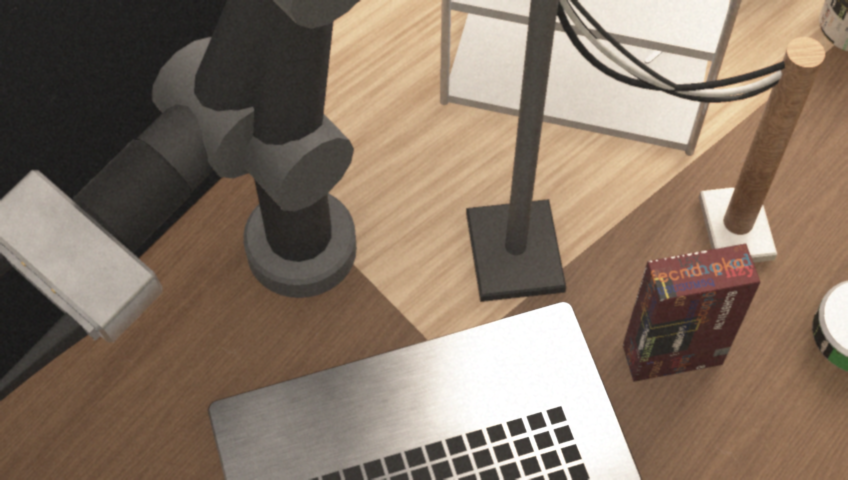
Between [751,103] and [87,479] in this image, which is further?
[751,103]

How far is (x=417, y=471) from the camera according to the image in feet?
4.008

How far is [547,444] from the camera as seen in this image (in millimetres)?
1234

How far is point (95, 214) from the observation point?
109.7 centimetres

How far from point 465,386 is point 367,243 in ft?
0.594

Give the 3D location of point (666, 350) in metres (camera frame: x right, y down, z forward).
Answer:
(0.214, 0.098, 1.226)

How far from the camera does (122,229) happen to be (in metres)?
1.103

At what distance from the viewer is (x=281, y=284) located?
1295 mm

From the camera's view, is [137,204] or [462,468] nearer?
[137,204]

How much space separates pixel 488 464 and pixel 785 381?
289 mm

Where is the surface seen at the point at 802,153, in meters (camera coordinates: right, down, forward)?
(0.382, -0.087, 1.398)

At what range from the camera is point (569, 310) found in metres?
1.299

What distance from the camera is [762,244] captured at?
4.362ft

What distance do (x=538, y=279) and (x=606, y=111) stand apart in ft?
0.682

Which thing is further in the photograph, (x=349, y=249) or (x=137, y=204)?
(x=349, y=249)

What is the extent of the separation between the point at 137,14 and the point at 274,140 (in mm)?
592

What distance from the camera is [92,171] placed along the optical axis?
1762 mm
